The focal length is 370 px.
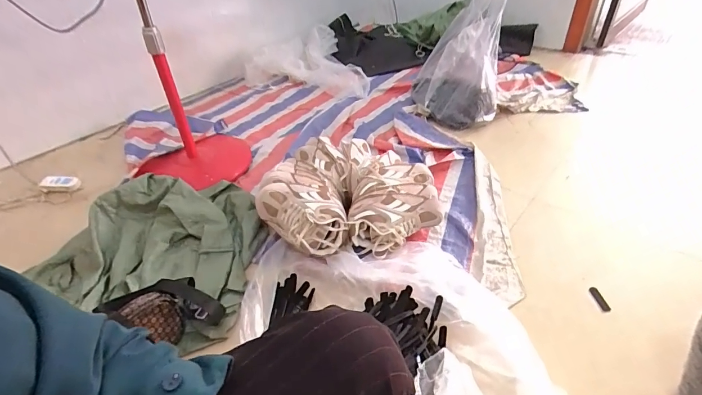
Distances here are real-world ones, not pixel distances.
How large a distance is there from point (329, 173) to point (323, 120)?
0.636m

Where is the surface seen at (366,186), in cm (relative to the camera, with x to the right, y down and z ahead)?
(4.1, -2.9, 99.6)

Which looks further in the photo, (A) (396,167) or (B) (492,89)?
(B) (492,89)

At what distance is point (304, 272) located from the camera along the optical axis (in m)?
0.931

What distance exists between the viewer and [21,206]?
136.7cm

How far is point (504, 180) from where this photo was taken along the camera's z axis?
1.187 m

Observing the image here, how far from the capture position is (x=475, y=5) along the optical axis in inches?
52.41

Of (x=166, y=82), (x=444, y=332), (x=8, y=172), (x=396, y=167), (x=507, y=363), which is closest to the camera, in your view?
(x=507, y=363)

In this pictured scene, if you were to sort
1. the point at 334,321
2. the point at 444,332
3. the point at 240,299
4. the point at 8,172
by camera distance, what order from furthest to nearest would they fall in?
the point at 8,172 > the point at 240,299 > the point at 444,332 > the point at 334,321

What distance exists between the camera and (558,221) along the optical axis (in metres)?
1.038

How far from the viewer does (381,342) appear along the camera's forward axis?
1.044ft

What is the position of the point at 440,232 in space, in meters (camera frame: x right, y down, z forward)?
(0.250, 0.098, 1.042)

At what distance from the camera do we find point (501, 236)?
1.010 m

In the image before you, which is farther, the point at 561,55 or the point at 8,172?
the point at 561,55

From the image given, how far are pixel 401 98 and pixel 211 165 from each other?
2.956ft

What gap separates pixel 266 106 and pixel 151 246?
43.94 inches

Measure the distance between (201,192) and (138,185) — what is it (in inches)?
7.08

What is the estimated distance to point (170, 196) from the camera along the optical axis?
1.093 metres

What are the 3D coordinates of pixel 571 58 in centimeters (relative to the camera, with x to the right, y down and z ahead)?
(118.0, -74.3, 199.3)

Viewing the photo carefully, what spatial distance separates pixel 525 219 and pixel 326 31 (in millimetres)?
2030

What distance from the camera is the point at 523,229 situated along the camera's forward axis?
1.020 m

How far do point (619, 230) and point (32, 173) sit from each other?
2139mm

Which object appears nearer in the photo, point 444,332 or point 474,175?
point 444,332
